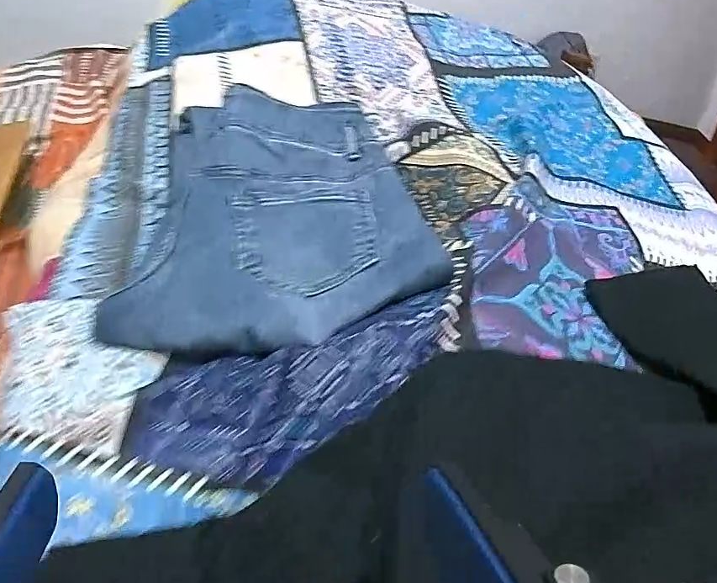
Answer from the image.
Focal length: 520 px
### Given the surface at <487, 366> and the surface at <404, 4>, return the one closer to the camera.
A: the surface at <404, 4> B: the surface at <487, 366>
B: the surface at <487, 366>

### Say the depth of the surface at <192, 4>.
A: 441.6 centimeters B: 232.8 centimeters C: 64.7 centimeters D: 122.8 centimeters
C: 64.7 centimeters

### I want the one farther from the camera, the surface at <580, 50> or the surface at <306, 402>.
A: the surface at <306, 402> B: the surface at <580, 50>
B: the surface at <580, 50>

### So is the surface at <229, 322> further from the camera than 10 centimeters, would you say?
A: No B: Yes
B: Yes

### From the camera, how far is the surface at <46, 323>?
A: 29.0 centimeters B: 14.9 centimeters
A: 29.0 centimeters

